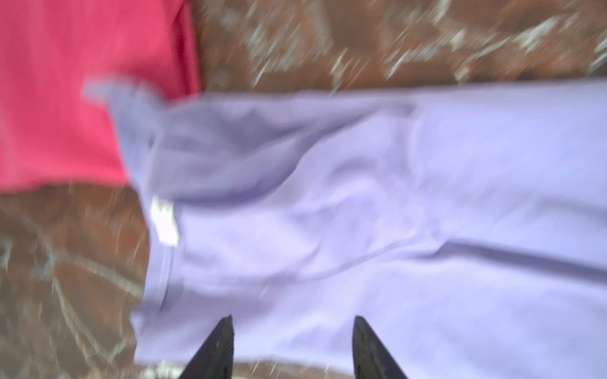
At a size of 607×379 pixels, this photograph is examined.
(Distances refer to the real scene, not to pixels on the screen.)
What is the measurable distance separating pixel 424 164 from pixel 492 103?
5.1 cm

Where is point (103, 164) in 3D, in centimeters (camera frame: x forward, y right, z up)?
(17.4, -14.2, 1.7)

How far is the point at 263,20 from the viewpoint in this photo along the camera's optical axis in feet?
0.56

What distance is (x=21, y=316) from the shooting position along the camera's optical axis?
0.23 meters

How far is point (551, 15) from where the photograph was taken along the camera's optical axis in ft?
0.50

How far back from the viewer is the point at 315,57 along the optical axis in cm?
17.0

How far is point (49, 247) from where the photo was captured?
0.22m

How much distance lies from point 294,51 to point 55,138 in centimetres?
17.6

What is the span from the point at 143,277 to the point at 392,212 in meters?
0.21

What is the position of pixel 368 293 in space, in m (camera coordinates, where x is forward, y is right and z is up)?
(0.181, 0.045, -0.068)

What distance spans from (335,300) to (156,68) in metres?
0.19

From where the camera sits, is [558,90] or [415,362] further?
[415,362]

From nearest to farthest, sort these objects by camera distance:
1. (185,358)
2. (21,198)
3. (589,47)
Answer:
(589,47)
(185,358)
(21,198)

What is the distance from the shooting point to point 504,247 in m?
0.17

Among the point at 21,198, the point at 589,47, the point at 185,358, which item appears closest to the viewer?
the point at 589,47

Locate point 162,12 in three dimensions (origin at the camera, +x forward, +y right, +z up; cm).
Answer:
(15.6, -9.0, 10.4)

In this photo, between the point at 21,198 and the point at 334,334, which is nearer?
the point at 334,334

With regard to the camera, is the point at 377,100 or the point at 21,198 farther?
the point at 21,198

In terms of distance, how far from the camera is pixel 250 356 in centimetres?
19.9

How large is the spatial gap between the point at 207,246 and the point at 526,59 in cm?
23.1

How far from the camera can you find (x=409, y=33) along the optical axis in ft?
0.53

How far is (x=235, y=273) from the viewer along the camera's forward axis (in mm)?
189

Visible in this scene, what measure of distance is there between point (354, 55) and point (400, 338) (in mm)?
184
